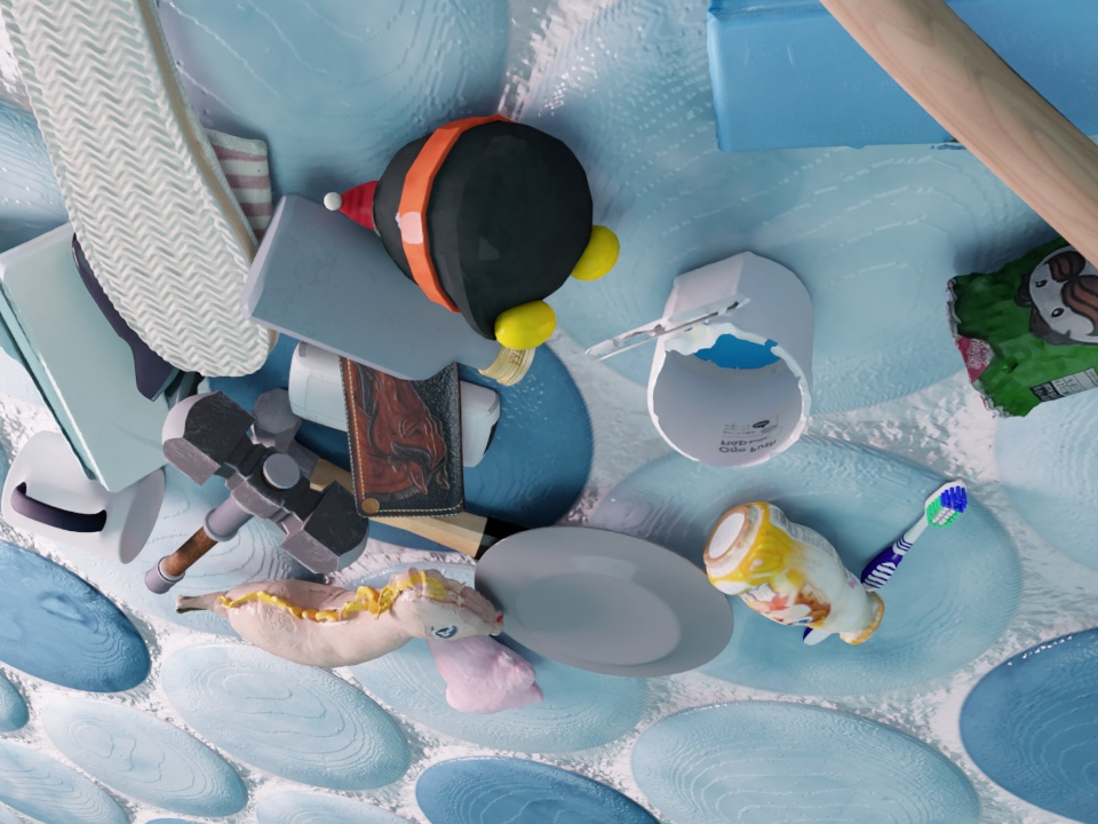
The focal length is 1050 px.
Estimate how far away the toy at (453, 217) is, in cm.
52.2
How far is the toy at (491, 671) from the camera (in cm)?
85.2
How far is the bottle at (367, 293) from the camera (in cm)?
58.1
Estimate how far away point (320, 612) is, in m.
0.769
